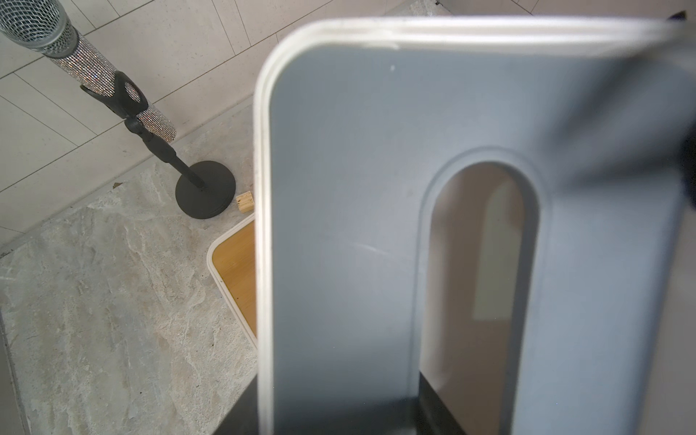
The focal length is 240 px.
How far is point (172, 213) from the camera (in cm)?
46.2
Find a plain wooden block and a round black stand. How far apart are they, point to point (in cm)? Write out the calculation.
Plain wooden block: pixel (245, 200), depth ≈ 45.1 cm
Round black stand: pixel (204, 203), depth ≈ 45.6 cm
Difference across the image ≈ 7.9 cm
Depth difference = 45.6 - 45.1 = 0.5 cm
Total distance = √(difference across the image² + depth difference²) = √(7.9² + 0.5²) = 7.9 cm
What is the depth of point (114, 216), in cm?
46.4
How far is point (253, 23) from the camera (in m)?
0.459
